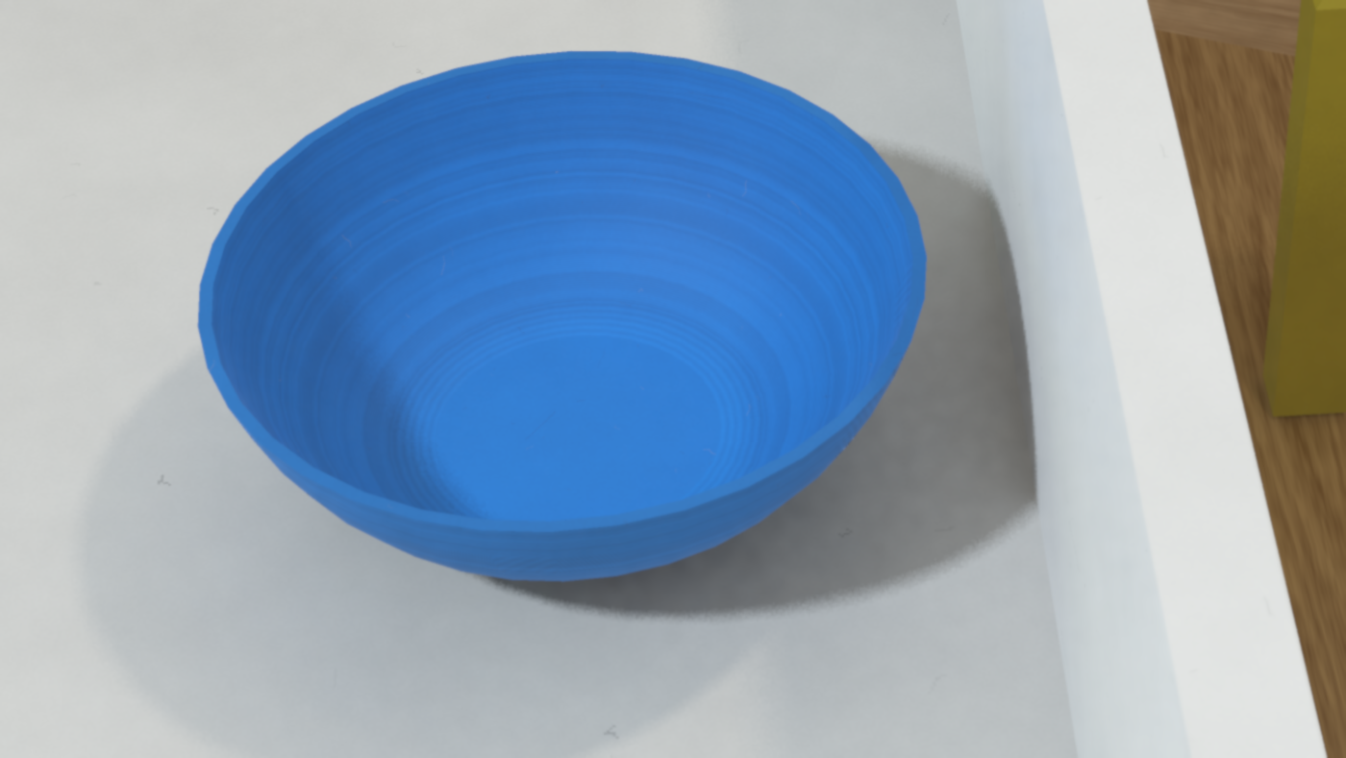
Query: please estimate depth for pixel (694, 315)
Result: 72.0cm
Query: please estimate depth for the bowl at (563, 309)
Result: 72.7cm
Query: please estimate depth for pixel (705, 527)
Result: 62.2cm
